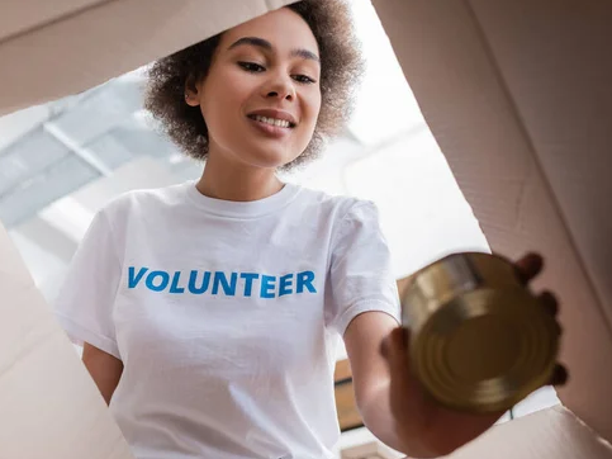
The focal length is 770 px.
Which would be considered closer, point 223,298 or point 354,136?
point 223,298

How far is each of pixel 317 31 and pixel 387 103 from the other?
119 centimetres

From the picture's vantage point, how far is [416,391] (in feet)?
1.68

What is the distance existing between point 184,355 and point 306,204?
241mm

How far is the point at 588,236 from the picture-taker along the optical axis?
1.69 feet

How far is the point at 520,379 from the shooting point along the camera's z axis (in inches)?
18.0

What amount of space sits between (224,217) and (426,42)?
1.32ft

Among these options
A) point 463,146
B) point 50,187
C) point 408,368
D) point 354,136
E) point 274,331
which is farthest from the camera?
point 354,136

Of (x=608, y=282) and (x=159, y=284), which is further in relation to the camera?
(x=159, y=284)

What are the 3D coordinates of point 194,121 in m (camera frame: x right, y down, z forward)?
(-0.16, -0.16, 1.13)

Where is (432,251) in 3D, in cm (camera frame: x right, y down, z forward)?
(36, 6, 220)

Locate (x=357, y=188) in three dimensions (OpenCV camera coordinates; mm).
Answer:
(152, -121, 2258)

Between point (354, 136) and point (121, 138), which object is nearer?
point (121, 138)

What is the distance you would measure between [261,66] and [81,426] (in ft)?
1.38

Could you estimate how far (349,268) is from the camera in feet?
2.72

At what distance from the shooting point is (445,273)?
453 mm

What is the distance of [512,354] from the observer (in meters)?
0.46

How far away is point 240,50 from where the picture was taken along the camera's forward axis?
0.85 m

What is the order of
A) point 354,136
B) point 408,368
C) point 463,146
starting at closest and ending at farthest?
point 408,368 < point 463,146 < point 354,136

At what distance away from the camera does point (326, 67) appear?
110cm

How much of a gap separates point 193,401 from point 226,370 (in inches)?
1.9

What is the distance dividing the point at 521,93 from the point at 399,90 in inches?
66.5

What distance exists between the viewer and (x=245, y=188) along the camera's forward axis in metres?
0.93
